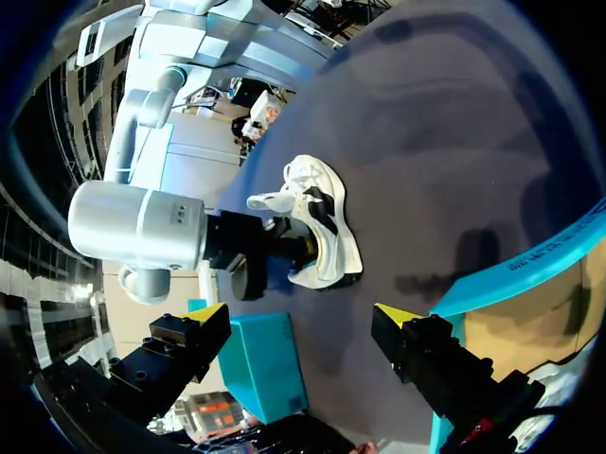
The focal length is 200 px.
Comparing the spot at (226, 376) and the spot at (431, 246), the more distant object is the spot at (226, 376).
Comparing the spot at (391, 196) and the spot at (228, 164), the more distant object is the spot at (228, 164).
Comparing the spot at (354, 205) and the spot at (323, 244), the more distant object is the spot at (354, 205).
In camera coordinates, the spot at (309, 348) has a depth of 0.43 meters.
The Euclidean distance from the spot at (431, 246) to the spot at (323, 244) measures 0.17 meters.
